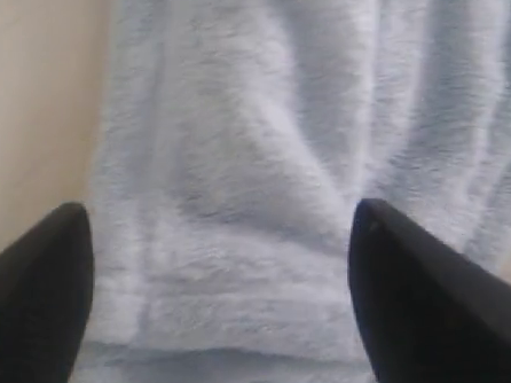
1. How far is the towel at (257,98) from me, looking through this camera, in metres? Answer in JSON.
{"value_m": 0.181}
2. Shift needed to aim at the towel, excluding any forward motion, in metres? Answer in JSON. Use signs: + is left and up.
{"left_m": -0.010, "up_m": 0.014}
